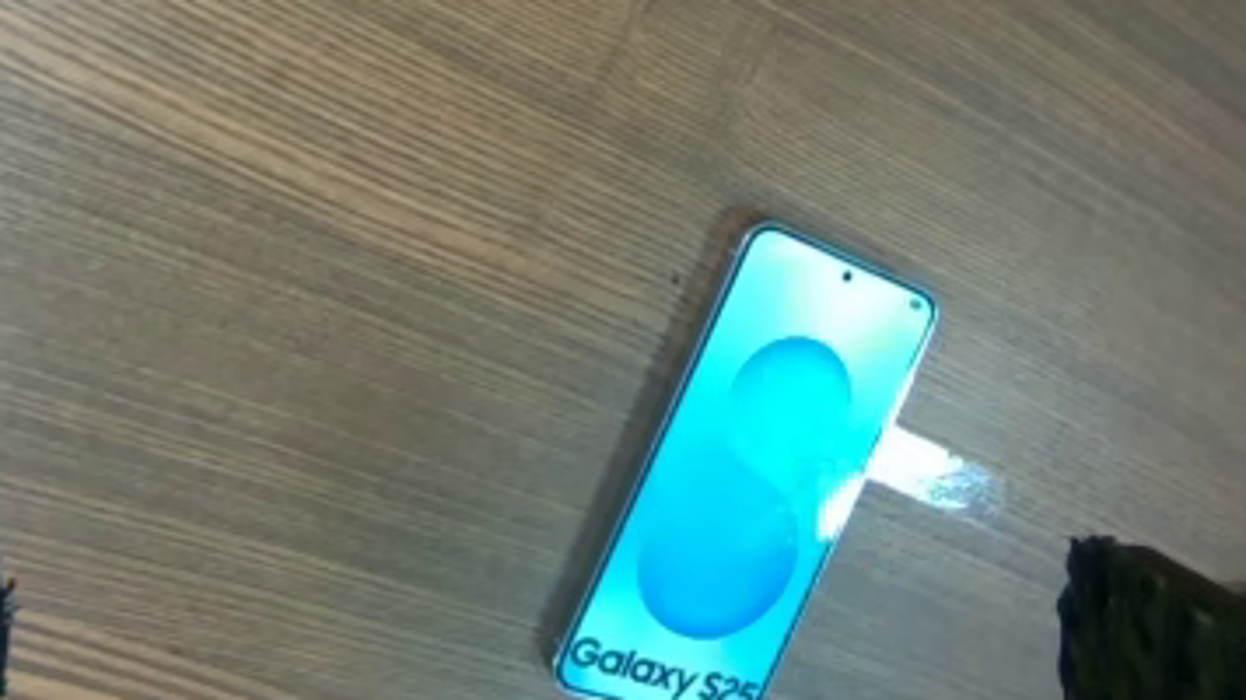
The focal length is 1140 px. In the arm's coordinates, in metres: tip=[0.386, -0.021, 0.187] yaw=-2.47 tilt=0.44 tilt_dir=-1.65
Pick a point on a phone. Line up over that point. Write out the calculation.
Phone: at (820, 327)
Where the gripper would land: (303, 222)
Offset right in the picture ≈ 0.146 m
Offset up in the picture ≈ -0.035 m
Picture right, in the arm's axes = (cos(yaw), sin(yaw)) = (cos(-2.47), sin(-2.47)) = (-0.783, -0.622)
Picture up, in the arm's axes = (-sin(yaw), cos(yaw)) = (0.622, -0.783)
Move = offset right × picture right + offset up × picture up = 0.146 × (-0.783, -0.622) + (-0.035) × (0.622, -0.783) = (-0.136, -0.063) m
New position = tip + move = (0.386, -0.021) + (-0.136, -0.063) = (0.250, -0.084) m
Distance to move = √((-0.136)² + (-0.063)²) = 0.150 m
Lined up to begin with (within 0.02 m)? 0.150 ≥ 0.02, so no
